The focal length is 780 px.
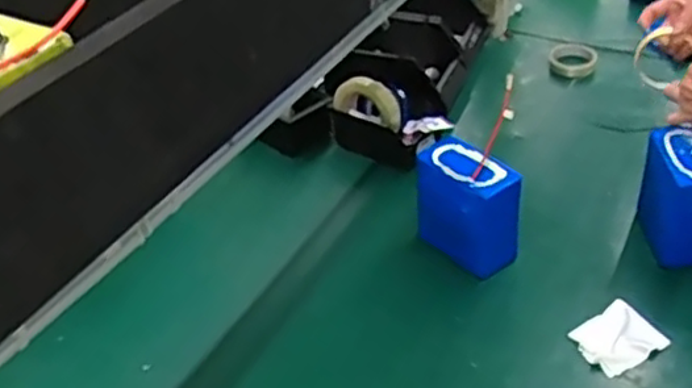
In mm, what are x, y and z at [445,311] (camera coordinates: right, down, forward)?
(141, 166, 1093)

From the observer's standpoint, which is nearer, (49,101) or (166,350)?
(49,101)

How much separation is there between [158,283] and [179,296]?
3.5 cm

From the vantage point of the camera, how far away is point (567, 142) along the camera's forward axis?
143.9 cm

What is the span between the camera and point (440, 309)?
109.4cm

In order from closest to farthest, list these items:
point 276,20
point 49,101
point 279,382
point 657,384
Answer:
point 49,101, point 276,20, point 657,384, point 279,382

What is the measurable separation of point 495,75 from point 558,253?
0.67 meters

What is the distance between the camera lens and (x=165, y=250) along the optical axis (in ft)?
3.88

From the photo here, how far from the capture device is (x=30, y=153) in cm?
44.3

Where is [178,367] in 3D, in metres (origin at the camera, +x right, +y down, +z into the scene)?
(-0.228, 0.239, 1.084)

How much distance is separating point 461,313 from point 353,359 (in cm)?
16.8

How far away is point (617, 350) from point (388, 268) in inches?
14.27

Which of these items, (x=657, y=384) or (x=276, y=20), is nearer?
(x=276, y=20)

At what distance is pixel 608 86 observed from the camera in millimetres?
1581

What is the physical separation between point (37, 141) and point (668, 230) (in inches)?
40.50

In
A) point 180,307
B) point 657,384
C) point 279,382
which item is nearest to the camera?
point 657,384

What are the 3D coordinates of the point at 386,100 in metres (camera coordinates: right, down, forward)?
(0.070, -0.154, 1.331)

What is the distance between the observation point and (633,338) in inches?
39.29

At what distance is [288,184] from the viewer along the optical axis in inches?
55.36

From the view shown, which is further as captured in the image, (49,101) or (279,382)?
(279,382)

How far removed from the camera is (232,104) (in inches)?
23.83

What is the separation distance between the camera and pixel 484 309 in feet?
3.56

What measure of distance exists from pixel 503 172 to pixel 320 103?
47.1cm
